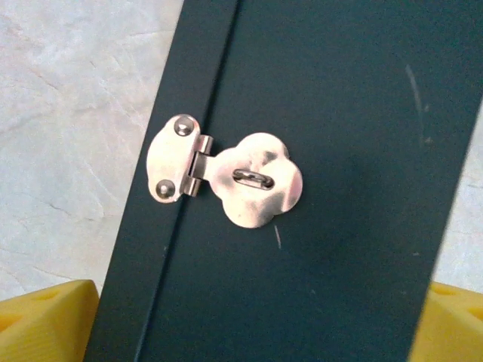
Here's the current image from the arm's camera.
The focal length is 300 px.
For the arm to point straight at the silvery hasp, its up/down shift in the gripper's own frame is 4 cm up.
